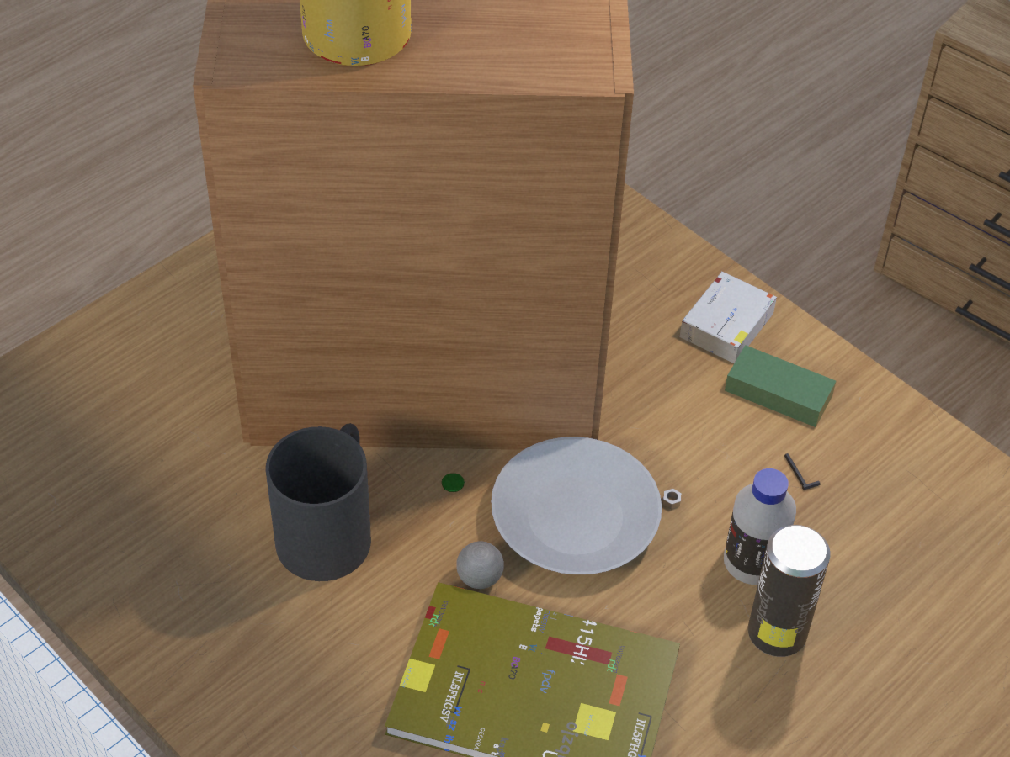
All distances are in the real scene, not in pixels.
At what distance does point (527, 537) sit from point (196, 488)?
31.7 centimetres

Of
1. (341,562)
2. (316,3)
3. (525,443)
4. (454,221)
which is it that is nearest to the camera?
(316,3)

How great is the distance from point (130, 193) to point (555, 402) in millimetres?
1796

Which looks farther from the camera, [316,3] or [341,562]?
[341,562]

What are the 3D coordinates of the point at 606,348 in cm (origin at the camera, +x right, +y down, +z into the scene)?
(9.2, -2.7, 161.5)

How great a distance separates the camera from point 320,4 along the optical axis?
135.4 cm

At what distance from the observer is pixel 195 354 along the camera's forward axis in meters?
1.791

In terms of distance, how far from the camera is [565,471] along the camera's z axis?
66.84 inches

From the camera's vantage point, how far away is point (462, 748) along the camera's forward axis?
150.2cm

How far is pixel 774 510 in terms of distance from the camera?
5.113 ft

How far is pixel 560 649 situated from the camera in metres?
1.560

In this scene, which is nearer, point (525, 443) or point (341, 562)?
point (341, 562)

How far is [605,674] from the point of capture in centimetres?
154.5

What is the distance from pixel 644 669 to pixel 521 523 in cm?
19.1

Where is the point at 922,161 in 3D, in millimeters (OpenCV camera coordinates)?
(687, -359, 2940)

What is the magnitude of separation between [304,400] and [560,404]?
0.787ft

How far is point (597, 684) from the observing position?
1539mm
